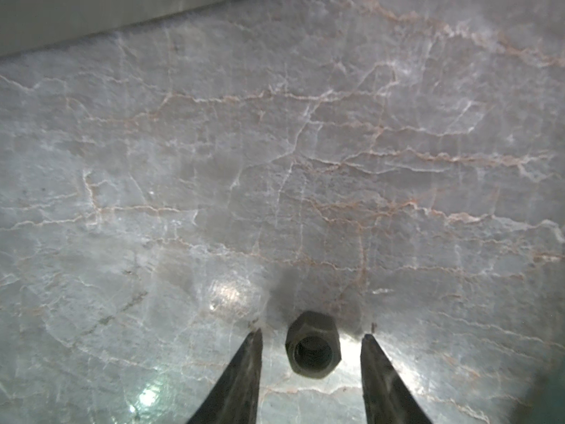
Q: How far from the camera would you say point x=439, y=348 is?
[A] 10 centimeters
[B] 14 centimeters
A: [A]
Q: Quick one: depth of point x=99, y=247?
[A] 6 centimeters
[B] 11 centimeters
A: [B]
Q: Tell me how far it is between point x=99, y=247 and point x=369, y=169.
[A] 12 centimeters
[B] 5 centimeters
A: [A]
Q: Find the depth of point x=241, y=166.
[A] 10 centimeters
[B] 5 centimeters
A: [A]
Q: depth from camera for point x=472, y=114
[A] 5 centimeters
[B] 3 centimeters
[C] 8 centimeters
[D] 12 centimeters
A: [C]
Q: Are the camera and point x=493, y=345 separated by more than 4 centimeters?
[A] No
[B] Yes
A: [B]
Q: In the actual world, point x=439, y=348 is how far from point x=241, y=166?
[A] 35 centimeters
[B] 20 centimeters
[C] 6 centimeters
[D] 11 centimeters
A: [D]
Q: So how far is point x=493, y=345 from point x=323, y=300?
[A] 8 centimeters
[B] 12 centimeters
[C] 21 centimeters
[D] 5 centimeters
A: [A]
